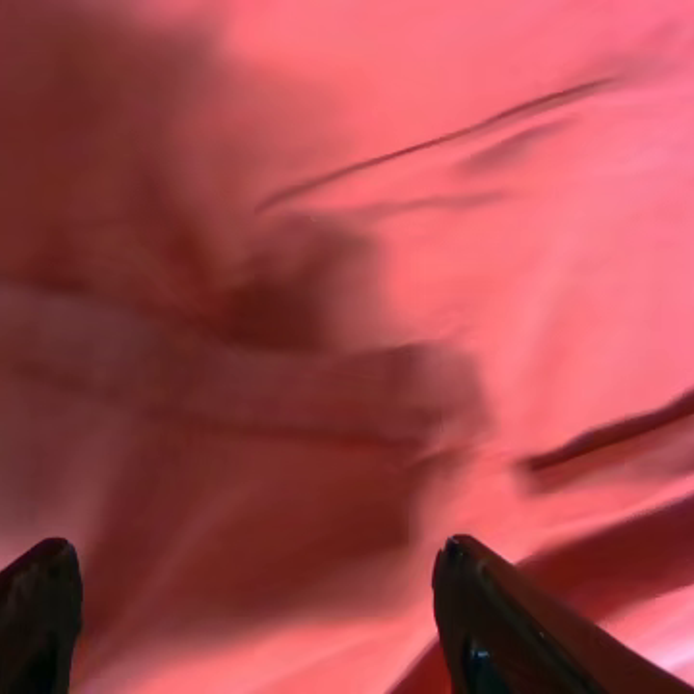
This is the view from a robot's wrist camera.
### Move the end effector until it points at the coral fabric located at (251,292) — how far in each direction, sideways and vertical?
left: 1 millimetre; up: 18 millimetres

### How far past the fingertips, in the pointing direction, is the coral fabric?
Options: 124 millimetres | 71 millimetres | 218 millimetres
71 millimetres

